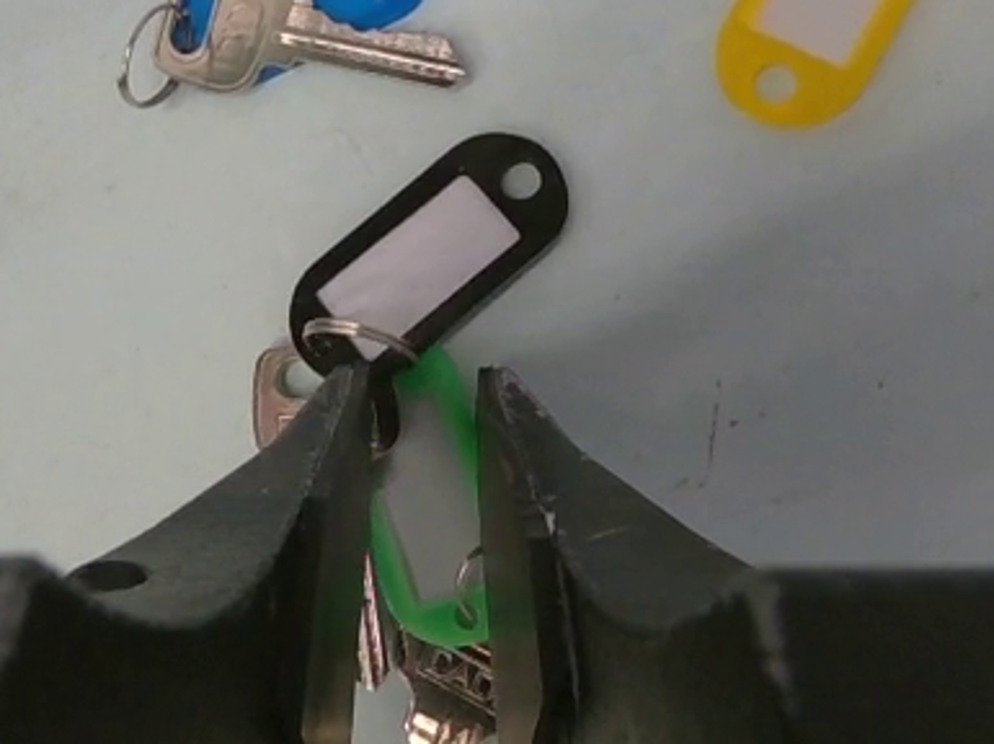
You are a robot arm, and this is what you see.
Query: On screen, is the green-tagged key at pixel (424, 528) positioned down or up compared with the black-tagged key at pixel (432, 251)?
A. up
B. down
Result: B.
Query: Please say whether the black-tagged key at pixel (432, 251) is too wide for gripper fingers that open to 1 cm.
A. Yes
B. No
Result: A.
